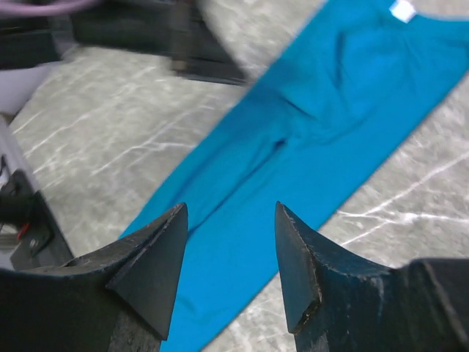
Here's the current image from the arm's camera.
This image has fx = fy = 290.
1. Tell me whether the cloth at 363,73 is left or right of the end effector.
Right.
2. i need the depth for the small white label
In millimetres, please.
Somewhere near 390 mm.
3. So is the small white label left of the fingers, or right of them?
Pretty sure it's right.
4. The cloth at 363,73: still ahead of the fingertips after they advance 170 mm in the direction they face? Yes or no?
Yes
